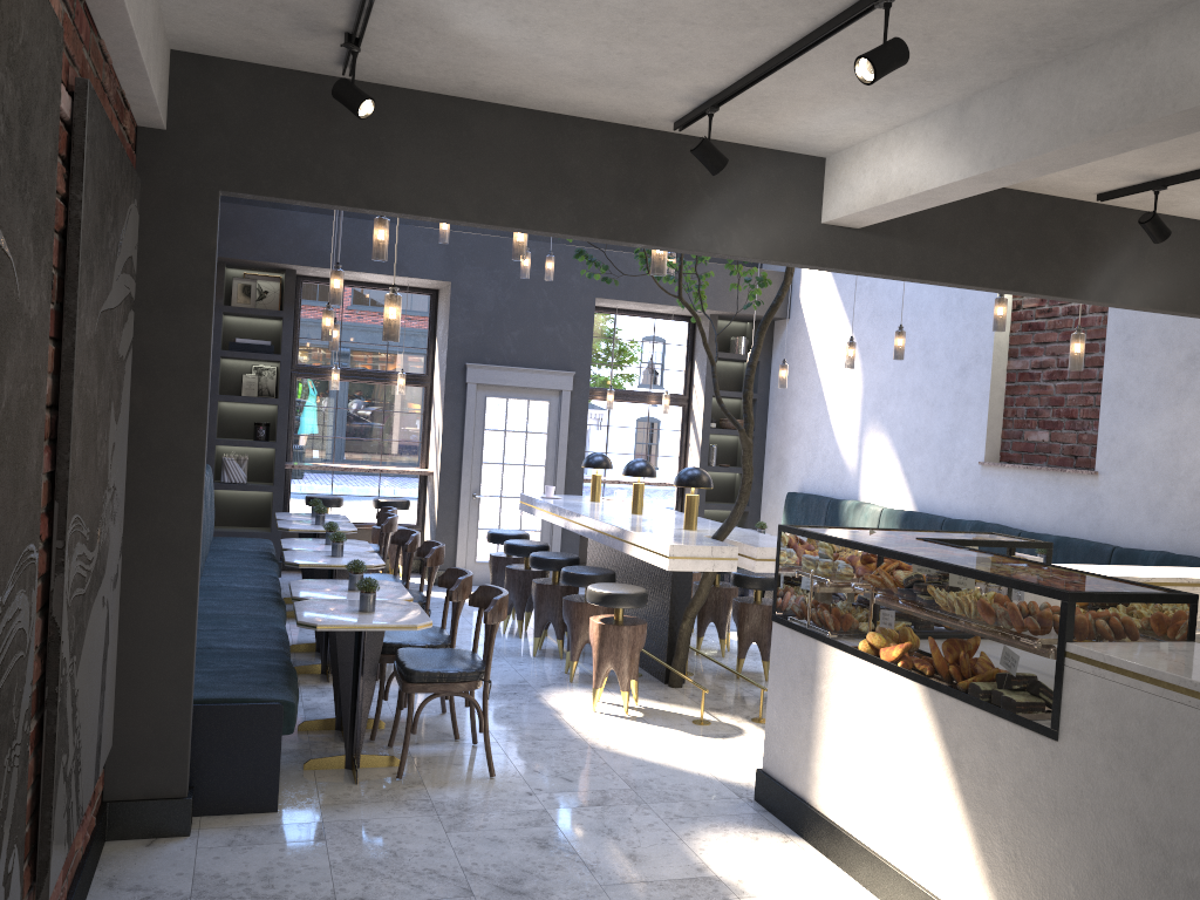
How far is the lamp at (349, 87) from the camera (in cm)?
363.6
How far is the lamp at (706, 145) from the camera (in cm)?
407.6
